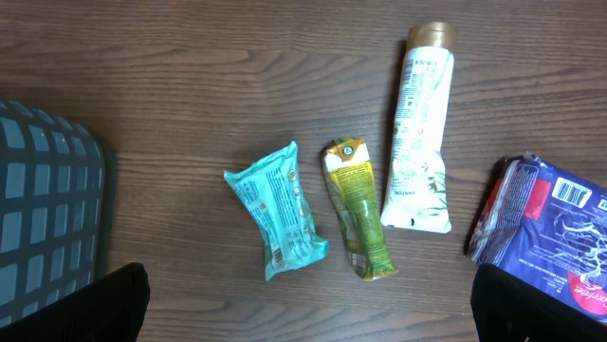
Prompt: Nudge the pale green plastic wipes pack a little leftward in the picture: are the purple packet at (x=541, y=231) and the pale green plastic wipes pack then further apart or closer together?
Response: Further apart

Prompt: Is the purple packet at (x=541, y=231) closest to the left or right edge of the photo?
Response: Right

